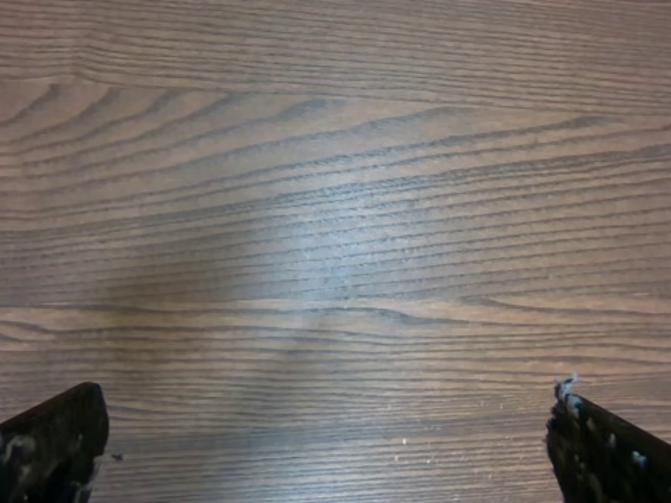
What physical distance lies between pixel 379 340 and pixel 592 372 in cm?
14.5

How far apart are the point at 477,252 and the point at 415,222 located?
0.044 m

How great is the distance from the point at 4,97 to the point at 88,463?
0.237 metres

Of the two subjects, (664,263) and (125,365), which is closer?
(125,365)

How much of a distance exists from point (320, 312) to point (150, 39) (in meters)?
0.184

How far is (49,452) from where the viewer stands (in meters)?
0.076

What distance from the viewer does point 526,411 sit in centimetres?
28.3

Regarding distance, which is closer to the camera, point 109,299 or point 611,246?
point 109,299

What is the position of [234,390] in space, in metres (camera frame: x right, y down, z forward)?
(-0.057, 0.078, 0.254)

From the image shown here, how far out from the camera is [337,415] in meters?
0.263

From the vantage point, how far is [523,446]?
0.924 ft

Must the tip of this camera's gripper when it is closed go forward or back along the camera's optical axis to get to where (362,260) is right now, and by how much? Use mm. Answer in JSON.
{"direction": "forward", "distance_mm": 176}

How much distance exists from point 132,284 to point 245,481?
12.7 cm

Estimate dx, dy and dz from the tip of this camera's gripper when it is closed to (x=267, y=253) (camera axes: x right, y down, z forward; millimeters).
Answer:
(-38, -33, 167)

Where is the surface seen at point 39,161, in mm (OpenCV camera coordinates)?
(-160, -49, 244)

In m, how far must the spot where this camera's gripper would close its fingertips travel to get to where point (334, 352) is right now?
0.172

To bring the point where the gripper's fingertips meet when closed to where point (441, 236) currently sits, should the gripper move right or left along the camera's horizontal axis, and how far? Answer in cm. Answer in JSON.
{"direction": "right", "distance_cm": 6.6}

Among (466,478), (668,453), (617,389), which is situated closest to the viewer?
(668,453)

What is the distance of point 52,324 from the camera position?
0.788 feet

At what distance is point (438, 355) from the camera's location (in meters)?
0.276

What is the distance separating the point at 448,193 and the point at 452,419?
13.9 cm

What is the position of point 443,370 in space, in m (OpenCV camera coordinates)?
(0.066, 0.073, 0.276)

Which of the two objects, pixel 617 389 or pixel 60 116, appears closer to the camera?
pixel 60 116

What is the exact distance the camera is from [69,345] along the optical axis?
241 millimetres

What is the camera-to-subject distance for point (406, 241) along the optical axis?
276 mm

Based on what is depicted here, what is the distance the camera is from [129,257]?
0.249 m

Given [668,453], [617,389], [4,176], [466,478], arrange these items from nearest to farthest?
[668,453] < [4,176] < [466,478] < [617,389]
